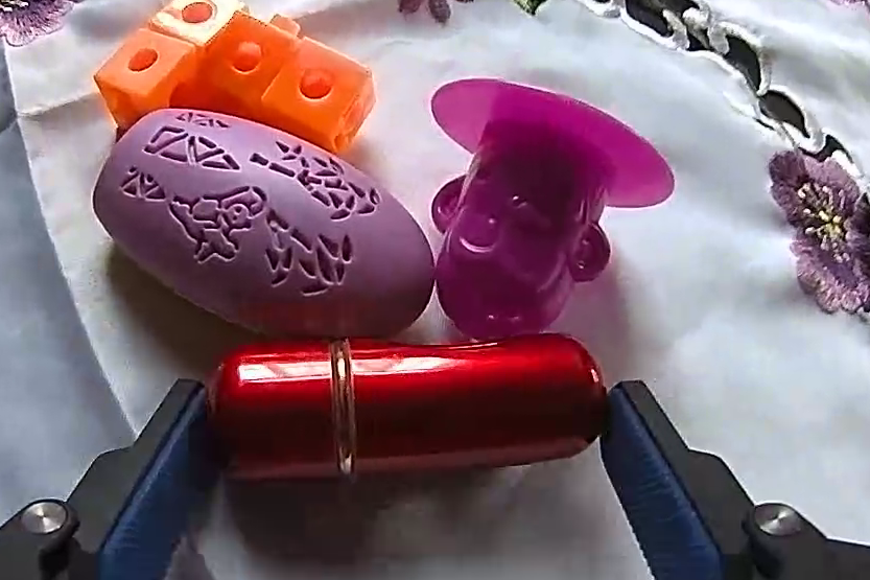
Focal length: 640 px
**How wide does the red cylinder at pixel x=297, y=410 measure?**
roughly 22 millimetres

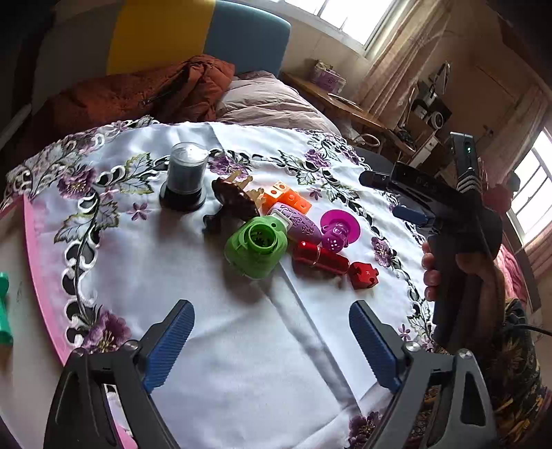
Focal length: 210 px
**How wide does the red metal cylinder at pixel x=307, y=253 measure?**
roughly 24 millimetres

